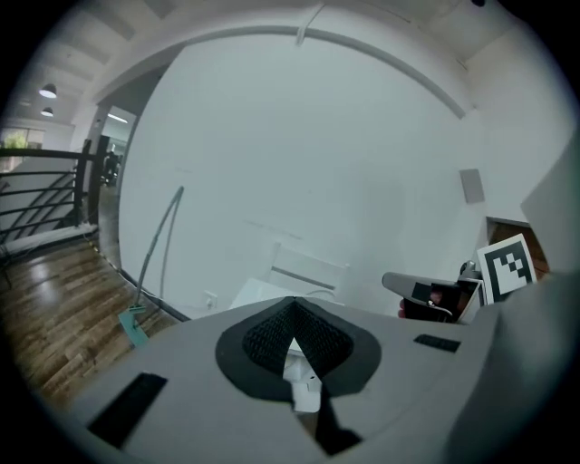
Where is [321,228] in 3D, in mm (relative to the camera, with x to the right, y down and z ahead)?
(124, -8, 577)

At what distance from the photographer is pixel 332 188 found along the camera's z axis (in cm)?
54.8

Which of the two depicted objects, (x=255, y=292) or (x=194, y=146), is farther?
(x=194, y=146)

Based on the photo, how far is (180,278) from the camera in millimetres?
651

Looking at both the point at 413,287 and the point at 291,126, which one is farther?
the point at 291,126

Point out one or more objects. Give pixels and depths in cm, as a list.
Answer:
- microwave [263,293]: 48.1 cm

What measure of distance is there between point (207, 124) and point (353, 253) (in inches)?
36.89

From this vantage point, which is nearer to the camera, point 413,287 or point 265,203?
point 413,287

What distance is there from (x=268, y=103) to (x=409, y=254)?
3.299 feet

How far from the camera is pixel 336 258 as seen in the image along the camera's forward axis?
59.4cm

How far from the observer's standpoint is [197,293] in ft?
2.160

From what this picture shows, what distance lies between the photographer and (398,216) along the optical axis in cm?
55.3

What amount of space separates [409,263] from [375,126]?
705 millimetres

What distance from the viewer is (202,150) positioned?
1.752ft

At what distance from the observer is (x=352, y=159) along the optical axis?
1.715ft

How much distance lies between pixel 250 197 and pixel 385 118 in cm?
75.7

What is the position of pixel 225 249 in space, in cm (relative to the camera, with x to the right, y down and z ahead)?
(-31.7, 9.0, 60.9)

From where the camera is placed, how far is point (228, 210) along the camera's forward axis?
0.579m
